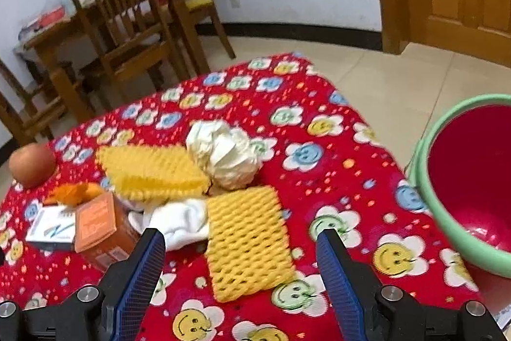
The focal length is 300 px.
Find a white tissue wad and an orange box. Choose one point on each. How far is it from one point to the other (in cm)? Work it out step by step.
White tissue wad: pixel (221, 149), depth ≈ 23.5 cm
Orange box: pixel (105, 239), depth ≈ 21.0 cm
Offset in the image plane ≈ 11.3 cm
Depth offset = 23.5 - 21.0 = 2.5 cm
Straight-line distance = sqrt(offset in the image plane^2 + depth offset^2) = sqrt(11.3^2 + 2.5^2) = 11.6 cm
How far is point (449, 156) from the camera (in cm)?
32.7
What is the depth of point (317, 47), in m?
1.76
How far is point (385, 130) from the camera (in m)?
1.08
